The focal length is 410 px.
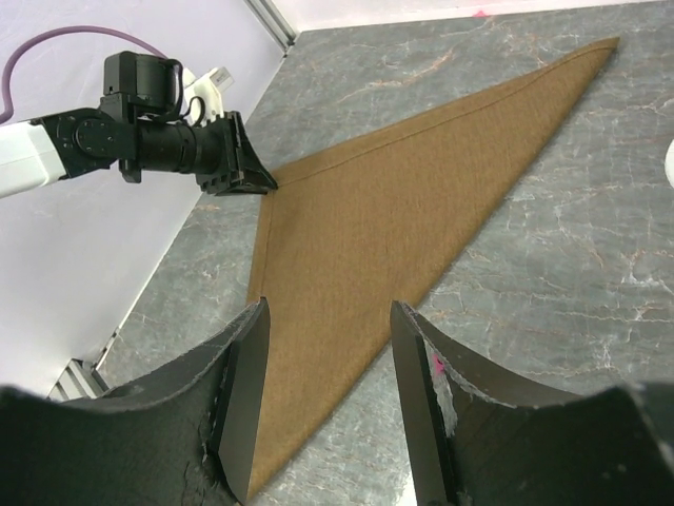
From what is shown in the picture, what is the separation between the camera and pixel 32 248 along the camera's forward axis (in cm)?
62.9

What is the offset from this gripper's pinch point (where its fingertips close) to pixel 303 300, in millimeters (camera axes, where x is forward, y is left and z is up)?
(348, 36, -36)

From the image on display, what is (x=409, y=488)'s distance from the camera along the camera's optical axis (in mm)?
352

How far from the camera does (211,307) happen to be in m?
0.583

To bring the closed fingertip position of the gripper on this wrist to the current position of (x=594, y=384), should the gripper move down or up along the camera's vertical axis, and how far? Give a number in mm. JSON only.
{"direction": "down", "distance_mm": 80}

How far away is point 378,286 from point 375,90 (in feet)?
1.002

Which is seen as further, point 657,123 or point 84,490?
point 657,123

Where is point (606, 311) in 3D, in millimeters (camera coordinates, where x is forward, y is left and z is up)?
(331, -220, -47)

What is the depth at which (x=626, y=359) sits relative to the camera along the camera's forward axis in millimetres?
311

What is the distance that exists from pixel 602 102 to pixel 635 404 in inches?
18.58

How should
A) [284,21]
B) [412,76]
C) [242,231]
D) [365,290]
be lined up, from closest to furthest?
[365,290] → [412,76] → [242,231] → [284,21]

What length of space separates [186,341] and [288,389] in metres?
0.201

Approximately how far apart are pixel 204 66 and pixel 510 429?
815mm

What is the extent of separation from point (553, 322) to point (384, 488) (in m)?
0.207

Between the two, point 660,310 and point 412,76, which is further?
point 412,76

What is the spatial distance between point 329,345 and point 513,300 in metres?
0.195

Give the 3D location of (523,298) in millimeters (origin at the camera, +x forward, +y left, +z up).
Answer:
(368, -170, -40)

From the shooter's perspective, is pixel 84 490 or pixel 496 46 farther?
pixel 496 46

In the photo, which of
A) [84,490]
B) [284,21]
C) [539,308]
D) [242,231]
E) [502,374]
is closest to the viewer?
[84,490]

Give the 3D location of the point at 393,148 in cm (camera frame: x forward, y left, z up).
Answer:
(52.4, -7.4, 13.5)

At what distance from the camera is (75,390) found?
67.3 centimetres

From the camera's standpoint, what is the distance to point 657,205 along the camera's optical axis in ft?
1.126

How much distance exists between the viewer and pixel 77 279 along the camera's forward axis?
0.689 metres

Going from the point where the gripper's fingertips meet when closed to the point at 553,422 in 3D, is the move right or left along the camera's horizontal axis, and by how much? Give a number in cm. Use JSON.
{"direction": "right", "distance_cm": 2.6}

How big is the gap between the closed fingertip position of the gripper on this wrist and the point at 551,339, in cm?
27.2

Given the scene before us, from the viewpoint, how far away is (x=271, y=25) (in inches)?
31.09

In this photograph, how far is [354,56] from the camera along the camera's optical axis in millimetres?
653
